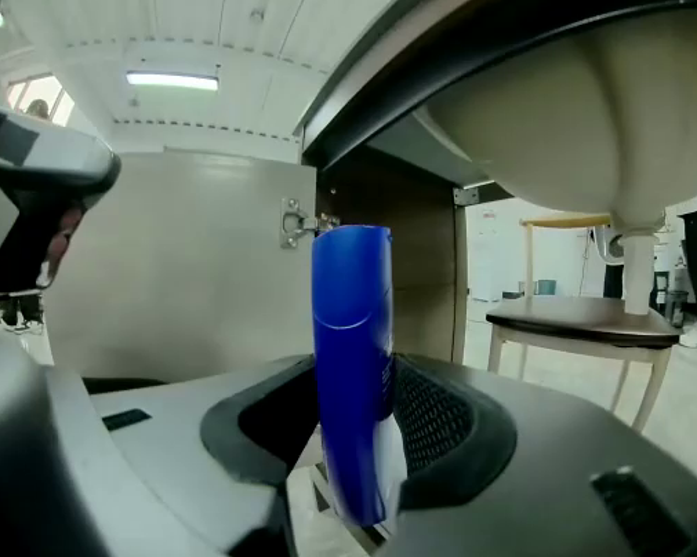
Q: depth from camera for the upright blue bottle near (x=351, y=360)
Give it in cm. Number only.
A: 8.4
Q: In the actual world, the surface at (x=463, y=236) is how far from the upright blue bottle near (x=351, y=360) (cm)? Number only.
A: 54.1
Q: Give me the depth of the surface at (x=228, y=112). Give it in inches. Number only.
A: 96.1
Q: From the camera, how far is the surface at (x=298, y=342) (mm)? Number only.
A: 255
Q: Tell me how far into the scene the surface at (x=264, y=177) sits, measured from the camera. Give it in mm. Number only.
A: 219
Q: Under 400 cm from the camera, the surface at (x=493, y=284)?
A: Yes
